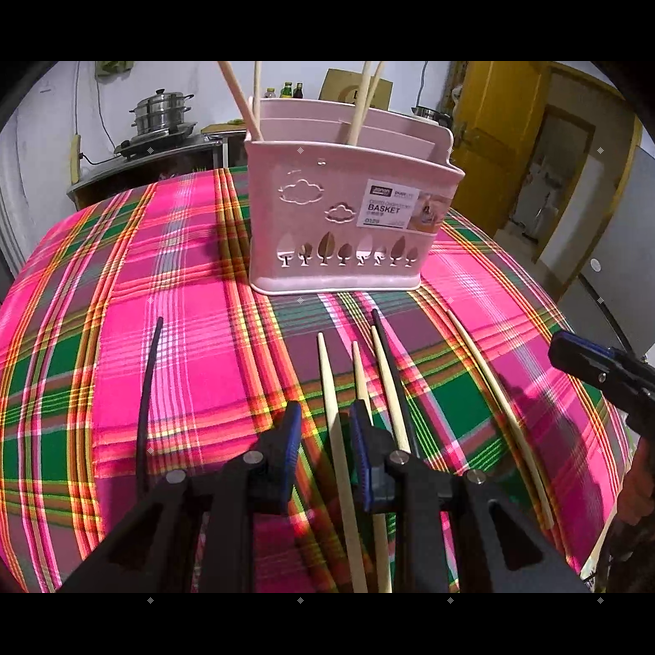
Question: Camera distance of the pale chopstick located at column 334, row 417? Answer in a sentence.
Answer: The camera is 0.130 m from the pale chopstick located at column 334, row 417.

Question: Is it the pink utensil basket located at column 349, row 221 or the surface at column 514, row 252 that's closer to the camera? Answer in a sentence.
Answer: The pink utensil basket located at column 349, row 221 is nearer.

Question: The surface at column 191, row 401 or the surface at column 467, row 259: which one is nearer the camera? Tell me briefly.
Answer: Should be the surface at column 191, row 401.

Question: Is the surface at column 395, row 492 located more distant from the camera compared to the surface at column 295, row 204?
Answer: no

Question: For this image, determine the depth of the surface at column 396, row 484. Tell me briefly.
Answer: About 0.067 m.

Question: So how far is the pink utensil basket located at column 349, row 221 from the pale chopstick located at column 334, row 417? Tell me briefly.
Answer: About 0.120 m apart.

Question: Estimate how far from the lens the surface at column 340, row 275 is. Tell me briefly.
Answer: Roughly 0.193 m from the viewpoint.

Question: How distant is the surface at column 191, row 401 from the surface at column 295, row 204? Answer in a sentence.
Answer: It's about 0.128 m.

